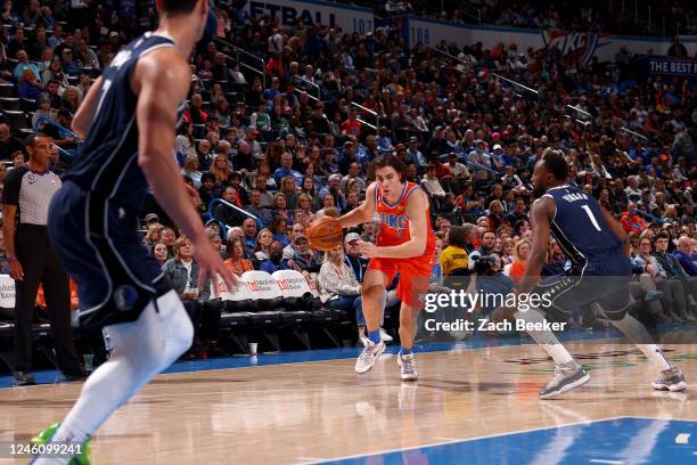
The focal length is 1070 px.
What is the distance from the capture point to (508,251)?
15469 millimetres

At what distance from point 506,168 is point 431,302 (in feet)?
25.5

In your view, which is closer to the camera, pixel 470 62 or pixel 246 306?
pixel 246 306

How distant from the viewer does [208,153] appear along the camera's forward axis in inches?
614

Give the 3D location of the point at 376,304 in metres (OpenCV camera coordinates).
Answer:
(0.24, 0.63, 9.33)

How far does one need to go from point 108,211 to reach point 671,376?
556cm

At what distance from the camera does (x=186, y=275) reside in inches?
448

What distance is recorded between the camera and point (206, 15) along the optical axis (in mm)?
3986

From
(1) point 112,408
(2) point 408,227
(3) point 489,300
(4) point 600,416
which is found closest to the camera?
(1) point 112,408

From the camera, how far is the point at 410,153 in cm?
1992

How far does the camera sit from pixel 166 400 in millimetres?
7793

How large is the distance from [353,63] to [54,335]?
619 inches

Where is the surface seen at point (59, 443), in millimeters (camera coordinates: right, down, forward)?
(-971, 711, 3596)

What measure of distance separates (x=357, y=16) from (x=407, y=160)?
818 centimetres

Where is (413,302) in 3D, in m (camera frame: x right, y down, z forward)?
(0.57, 0.61, 9.34)

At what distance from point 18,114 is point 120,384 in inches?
450

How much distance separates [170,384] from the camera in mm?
9008

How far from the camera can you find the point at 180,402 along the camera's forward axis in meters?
7.66

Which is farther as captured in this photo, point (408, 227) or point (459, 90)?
point (459, 90)

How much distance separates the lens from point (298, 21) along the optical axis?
23.2 m

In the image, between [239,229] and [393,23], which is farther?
[393,23]

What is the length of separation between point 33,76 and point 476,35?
17395 mm

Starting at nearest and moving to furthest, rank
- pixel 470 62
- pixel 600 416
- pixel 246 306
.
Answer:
1. pixel 600 416
2. pixel 246 306
3. pixel 470 62
